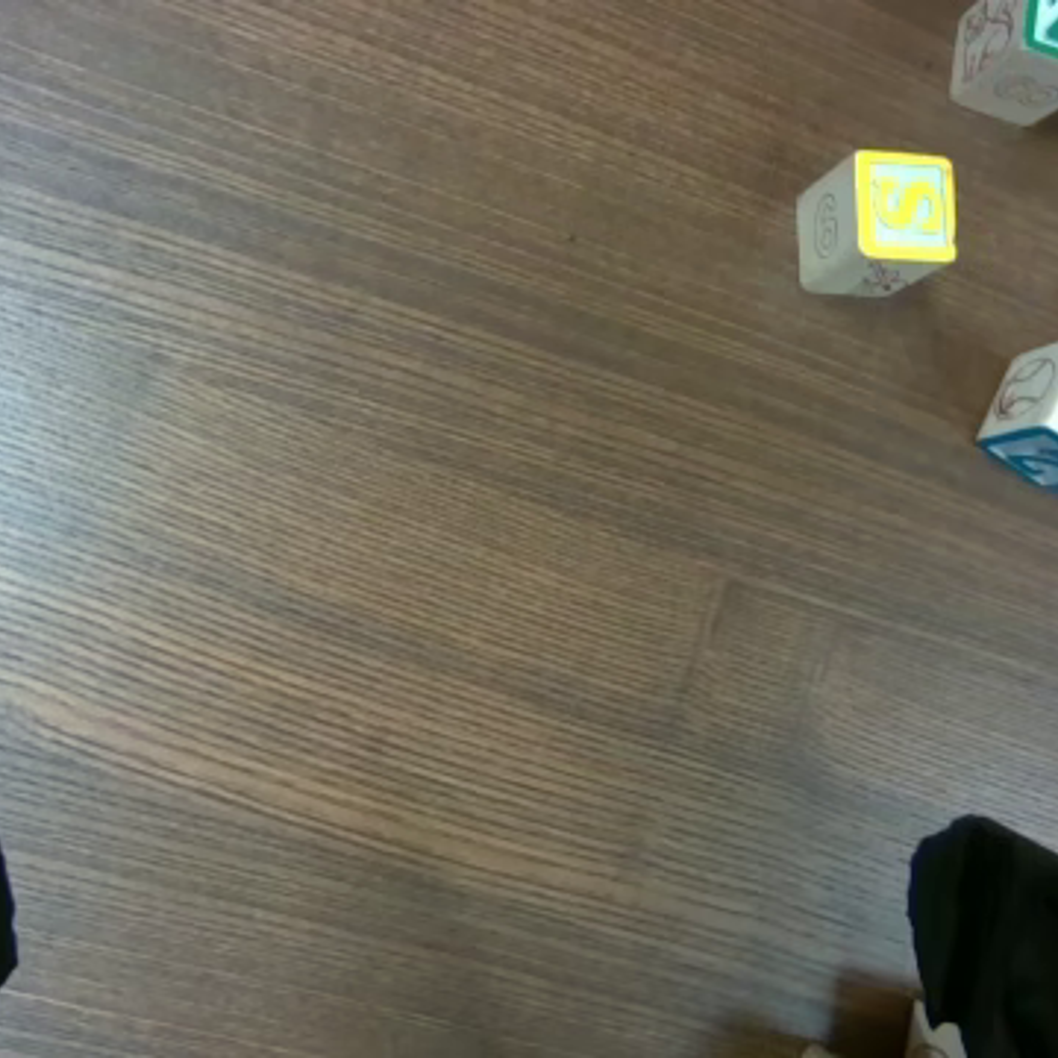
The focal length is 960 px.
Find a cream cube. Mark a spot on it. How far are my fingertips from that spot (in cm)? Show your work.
Where the fingertips would meet: at (470, 869), depth ≈ 9.5 cm
Cream cube: at (877, 218), depth ≈ 25.3 cm
Ahead = object depth − fingertip depth = 25.3 − 9.5 = 15.8 cm
Right of the fingertips ≈ 10.7 cm
Down from the fingertips ≈ -11.7 cm
Total distance = √(ahead² + right² + down²) = √(15.8² + 10.7² + (-11.7)²) = 22.4 cm
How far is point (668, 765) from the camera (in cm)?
26.0
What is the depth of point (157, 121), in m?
0.250
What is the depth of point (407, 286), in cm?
25.8
